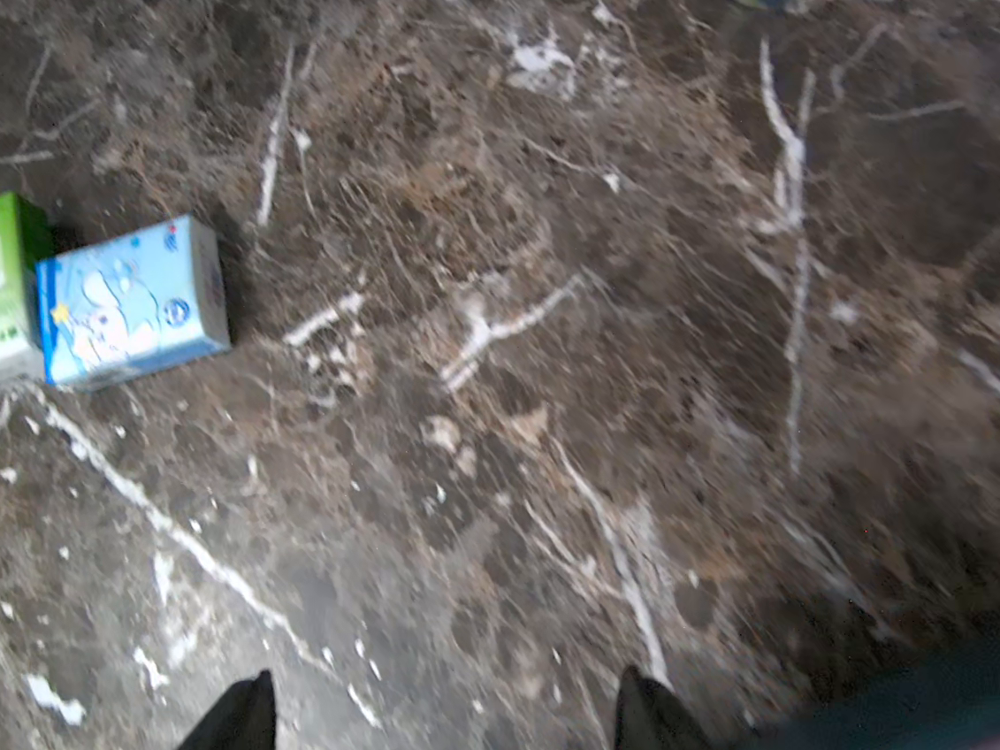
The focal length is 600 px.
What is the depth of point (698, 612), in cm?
21.9
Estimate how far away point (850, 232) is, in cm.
23.4
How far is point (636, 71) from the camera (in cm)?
25.9
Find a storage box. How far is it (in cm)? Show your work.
Location: (130, 294)
Edge pixels: (42, 330), (221, 278)
Size in pixels = √((221 − 42)² + (330 − 278)²) = 186 px
Actual size ≈ 7.6 cm
Distance from the camera = focal length × actual size ÷ size in pixels = 600 × 7.6 ÷ 186 = 24.5 cm
